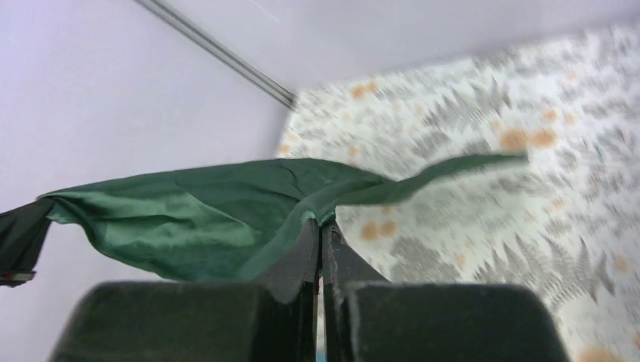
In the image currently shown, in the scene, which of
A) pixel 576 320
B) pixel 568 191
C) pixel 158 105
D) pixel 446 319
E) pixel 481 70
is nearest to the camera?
pixel 446 319

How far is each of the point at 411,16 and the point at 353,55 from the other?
0.176 meters

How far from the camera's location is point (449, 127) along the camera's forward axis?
592mm

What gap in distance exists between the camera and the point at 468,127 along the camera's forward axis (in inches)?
22.31

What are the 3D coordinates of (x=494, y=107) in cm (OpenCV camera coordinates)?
(29.0, -13.1, 54.7)

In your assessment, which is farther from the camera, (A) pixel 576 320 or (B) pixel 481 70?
(B) pixel 481 70

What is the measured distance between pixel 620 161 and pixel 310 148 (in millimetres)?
595

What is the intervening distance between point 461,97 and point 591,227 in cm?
29.9

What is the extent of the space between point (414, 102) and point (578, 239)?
375mm

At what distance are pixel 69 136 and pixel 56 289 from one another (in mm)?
301

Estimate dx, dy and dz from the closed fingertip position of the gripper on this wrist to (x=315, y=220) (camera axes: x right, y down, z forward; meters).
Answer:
(-0.002, -0.003, -0.013)

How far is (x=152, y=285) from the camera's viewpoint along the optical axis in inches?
1.31

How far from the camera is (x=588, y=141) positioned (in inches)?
17.35

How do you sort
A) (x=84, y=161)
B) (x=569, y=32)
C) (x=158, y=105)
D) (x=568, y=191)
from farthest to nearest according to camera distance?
(x=158, y=105) → (x=84, y=161) → (x=569, y=32) → (x=568, y=191)

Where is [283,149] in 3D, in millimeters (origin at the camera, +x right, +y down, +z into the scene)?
(-112, -99, 922)

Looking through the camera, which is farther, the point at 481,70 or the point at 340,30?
the point at 340,30

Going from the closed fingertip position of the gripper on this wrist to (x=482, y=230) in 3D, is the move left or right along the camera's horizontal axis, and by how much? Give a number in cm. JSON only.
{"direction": "right", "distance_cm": 24.2}

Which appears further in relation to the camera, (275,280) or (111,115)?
(111,115)

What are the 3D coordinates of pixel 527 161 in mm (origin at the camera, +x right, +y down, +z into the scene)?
(299, -34, 475)

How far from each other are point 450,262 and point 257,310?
52.6 centimetres

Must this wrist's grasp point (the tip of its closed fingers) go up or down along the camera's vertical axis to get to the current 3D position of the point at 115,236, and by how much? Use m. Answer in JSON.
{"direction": "down", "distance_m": 0.037}

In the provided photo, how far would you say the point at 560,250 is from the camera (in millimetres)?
418

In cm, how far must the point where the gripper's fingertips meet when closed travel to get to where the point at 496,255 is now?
41.1

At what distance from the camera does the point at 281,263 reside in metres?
0.091

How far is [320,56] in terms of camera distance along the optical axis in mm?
760

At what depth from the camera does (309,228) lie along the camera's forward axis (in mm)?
125

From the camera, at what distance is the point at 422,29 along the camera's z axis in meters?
0.592
